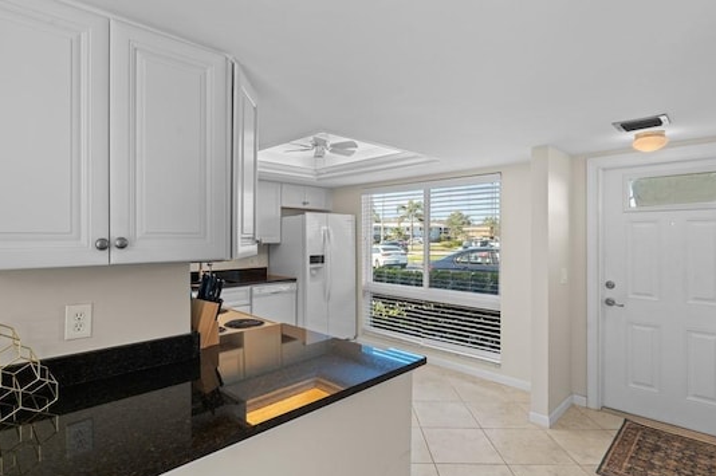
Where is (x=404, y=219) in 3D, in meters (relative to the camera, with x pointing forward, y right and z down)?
(4.72, 0.55, -0.22)

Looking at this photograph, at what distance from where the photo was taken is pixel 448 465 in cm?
250

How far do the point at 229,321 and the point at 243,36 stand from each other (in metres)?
1.72

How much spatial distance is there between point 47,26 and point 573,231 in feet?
12.1

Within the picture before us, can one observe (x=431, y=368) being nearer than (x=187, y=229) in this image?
No

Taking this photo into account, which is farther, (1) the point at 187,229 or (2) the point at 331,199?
(2) the point at 331,199

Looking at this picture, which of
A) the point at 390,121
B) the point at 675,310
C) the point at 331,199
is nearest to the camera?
the point at 390,121

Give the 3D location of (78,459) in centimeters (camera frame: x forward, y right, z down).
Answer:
(89, -67, 53)

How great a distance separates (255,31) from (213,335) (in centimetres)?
133

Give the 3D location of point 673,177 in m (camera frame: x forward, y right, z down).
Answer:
(3.07, 2.41, -0.46)

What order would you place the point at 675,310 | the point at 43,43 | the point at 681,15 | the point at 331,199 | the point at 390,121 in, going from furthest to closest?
1. the point at 331,199
2. the point at 675,310
3. the point at 390,121
4. the point at 681,15
5. the point at 43,43

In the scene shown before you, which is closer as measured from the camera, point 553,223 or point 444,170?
point 553,223

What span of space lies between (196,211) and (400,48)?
0.98 m

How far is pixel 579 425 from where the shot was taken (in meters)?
3.06

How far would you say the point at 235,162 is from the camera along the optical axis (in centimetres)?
152

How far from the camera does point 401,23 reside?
1314mm

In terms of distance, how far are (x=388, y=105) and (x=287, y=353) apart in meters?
1.38

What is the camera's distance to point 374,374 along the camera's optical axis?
1514 mm

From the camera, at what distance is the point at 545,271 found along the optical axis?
3051mm

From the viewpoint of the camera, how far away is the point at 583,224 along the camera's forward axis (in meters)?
3.41

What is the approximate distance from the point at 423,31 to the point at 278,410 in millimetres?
1351

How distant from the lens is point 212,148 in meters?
1.43

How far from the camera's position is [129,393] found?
4.21 ft
